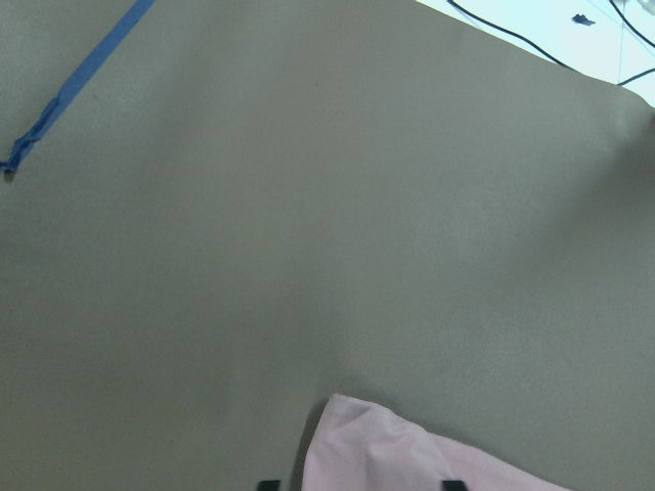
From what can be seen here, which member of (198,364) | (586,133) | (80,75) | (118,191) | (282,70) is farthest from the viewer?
(586,133)

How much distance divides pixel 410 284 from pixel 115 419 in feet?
0.52

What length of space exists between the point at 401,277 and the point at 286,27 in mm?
187

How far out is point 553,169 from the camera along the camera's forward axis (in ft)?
1.05

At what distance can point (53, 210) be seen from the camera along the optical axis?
9.28 inches

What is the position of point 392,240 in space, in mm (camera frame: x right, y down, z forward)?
(37, -4, 270)

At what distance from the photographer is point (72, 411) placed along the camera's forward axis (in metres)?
0.20

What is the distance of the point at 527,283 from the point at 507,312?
0.96 inches

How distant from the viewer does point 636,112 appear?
36.2 cm

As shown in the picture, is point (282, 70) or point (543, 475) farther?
point (282, 70)

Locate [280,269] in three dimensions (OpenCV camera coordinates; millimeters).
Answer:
(-25, 11, 249)

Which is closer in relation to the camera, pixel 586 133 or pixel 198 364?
pixel 198 364

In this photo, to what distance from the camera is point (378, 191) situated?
0.28 m

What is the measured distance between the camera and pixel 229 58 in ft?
0.98

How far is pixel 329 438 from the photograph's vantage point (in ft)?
0.72

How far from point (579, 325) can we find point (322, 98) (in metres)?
0.20

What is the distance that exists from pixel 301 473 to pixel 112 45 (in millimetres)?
260

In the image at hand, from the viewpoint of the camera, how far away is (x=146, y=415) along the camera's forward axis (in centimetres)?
20.8

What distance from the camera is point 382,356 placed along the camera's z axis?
241 mm

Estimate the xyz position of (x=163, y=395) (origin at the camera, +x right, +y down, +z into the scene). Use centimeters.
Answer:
(-7.3, 6.6, 21.2)

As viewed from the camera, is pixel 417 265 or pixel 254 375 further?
pixel 417 265

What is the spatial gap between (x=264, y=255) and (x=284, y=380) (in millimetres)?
65

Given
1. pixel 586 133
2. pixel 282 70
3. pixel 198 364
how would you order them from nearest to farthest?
pixel 198 364 < pixel 282 70 < pixel 586 133
